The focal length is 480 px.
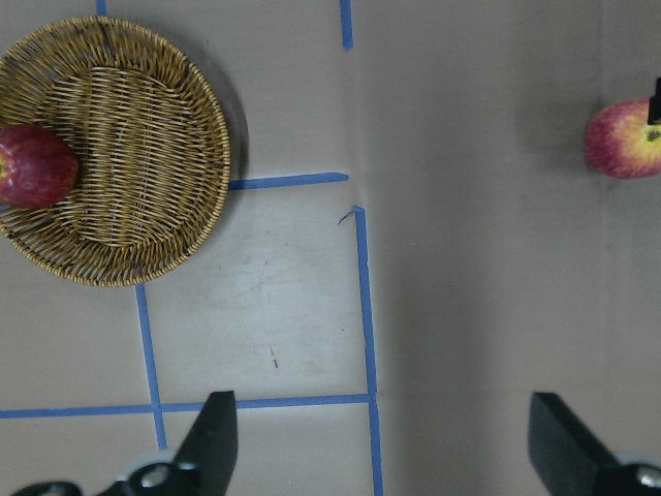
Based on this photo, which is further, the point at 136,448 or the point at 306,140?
the point at 136,448

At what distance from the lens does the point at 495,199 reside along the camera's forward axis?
459 millimetres

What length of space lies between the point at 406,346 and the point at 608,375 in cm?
20.9

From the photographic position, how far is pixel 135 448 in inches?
20.76

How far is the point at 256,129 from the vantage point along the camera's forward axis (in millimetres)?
456

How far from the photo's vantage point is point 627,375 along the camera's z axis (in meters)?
0.486

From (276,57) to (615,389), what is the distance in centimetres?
47.2

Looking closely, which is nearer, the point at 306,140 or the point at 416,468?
the point at 306,140

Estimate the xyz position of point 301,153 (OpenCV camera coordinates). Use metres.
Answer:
(-0.033, -0.090, 0.459)

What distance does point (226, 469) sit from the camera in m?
0.136

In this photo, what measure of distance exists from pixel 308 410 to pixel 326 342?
0.262 feet

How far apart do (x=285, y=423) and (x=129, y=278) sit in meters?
0.221

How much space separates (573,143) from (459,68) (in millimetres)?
128

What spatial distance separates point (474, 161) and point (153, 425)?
43.5cm

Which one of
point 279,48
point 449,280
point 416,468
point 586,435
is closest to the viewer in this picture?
point 586,435

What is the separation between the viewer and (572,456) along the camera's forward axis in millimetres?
119

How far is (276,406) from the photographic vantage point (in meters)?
0.509

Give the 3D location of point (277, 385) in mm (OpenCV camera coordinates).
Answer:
(-61, 147, 505)

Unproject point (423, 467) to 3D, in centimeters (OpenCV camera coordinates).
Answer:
(9.6, 23.8, 51.5)

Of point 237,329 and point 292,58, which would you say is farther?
point 237,329

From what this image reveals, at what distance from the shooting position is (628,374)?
0.485 m

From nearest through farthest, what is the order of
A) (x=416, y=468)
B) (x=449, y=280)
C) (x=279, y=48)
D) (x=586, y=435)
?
(x=586, y=435)
(x=279, y=48)
(x=449, y=280)
(x=416, y=468)

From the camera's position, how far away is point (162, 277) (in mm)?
488
